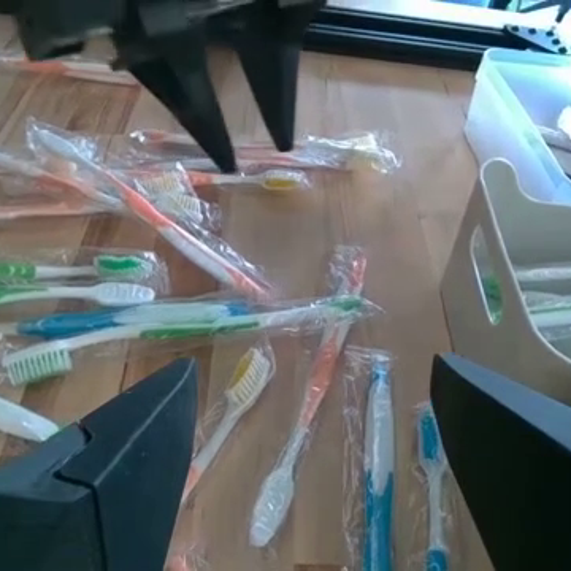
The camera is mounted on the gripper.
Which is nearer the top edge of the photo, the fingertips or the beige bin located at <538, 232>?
the beige bin located at <538, 232>
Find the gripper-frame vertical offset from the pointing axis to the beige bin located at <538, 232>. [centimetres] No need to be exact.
2 down
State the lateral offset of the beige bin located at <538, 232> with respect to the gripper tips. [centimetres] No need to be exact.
14 right
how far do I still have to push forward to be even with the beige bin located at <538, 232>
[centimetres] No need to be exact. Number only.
20
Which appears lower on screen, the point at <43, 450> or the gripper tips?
the point at <43, 450>
